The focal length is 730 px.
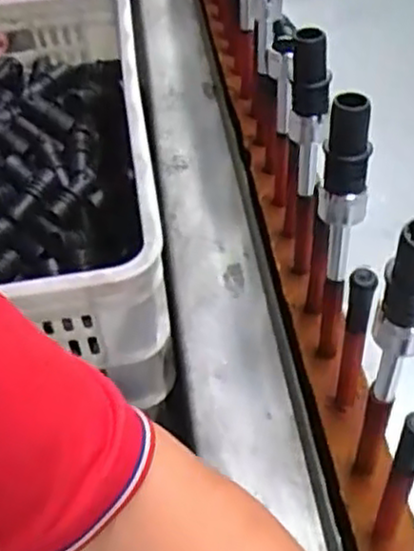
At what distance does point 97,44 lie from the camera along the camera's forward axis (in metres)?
0.97

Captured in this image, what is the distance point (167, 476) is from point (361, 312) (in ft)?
0.71

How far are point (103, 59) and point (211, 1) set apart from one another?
0.725ft

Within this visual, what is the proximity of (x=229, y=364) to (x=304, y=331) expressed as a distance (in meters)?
0.07

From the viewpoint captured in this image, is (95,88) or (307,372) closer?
(307,372)

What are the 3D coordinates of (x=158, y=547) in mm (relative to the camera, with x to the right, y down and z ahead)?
(-22, 126, 341)

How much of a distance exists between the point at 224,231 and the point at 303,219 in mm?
142

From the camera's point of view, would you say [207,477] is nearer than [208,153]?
Yes

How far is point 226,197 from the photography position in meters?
0.81

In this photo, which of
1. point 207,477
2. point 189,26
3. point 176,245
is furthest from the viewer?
point 189,26

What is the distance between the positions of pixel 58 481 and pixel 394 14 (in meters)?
1.08

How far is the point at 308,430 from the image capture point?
0.60m

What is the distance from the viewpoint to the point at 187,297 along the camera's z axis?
713mm

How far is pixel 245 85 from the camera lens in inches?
36.12

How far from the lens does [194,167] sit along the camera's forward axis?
2.774ft

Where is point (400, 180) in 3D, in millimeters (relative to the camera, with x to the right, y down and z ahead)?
(240, -118, 896)

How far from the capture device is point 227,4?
107.3cm

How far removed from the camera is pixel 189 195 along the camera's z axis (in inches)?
32.25

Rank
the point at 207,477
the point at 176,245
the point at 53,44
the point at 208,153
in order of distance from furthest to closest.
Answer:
the point at 53,44
the point at 208,153
the point at 176,245
the point at 207,477

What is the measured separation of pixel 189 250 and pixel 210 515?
0.43m

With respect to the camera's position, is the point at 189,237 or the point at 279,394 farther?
the point at 189,237

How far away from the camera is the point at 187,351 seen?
65.4 centimetres

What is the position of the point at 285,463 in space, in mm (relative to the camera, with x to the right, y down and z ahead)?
(63, 151, 589)
